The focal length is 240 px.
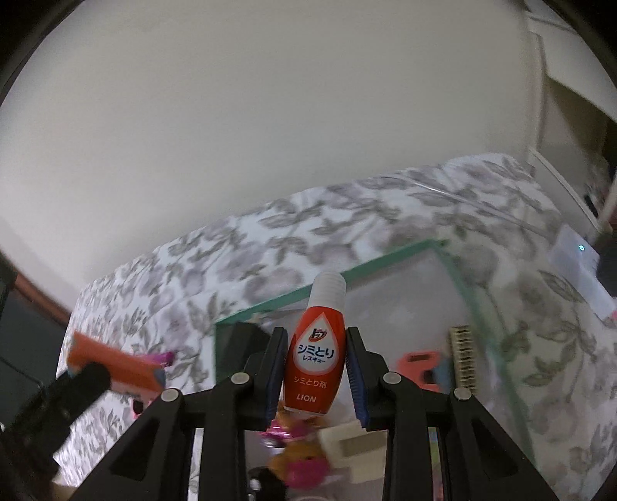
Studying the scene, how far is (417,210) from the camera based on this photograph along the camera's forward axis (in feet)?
0.838

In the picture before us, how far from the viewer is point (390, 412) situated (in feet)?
0.214

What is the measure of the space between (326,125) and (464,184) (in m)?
0.203

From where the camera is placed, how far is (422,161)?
0.312m

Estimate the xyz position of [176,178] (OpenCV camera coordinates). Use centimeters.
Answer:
(-23.2, -15.9, 33.3)

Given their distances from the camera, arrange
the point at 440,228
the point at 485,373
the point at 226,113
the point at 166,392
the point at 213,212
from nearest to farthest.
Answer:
the point at 166,392, the point at 485,373, the point at 440,228, the point at 226,113, the point at 213,212

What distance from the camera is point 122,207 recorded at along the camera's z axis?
36.4 centimetres

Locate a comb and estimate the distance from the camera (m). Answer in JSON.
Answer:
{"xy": [462, 358], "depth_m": 0.140}

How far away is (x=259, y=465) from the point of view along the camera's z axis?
0.155m

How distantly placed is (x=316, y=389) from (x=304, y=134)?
1.030ft

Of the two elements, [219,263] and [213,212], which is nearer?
[219,263]

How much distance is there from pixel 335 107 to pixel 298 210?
0.509 feet

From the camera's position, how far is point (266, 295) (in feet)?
0.842

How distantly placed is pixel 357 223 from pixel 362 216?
13mm

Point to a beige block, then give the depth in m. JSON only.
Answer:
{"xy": [347, 442], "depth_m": 0.129}

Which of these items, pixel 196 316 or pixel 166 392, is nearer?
pixel 166 392

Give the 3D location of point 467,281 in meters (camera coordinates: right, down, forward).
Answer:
(0.146, 0.009, 0.190)

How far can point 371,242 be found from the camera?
0.251 metres

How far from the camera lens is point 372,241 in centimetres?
25.1

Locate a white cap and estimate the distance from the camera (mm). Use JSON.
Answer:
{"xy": [328, 290], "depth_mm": 125}
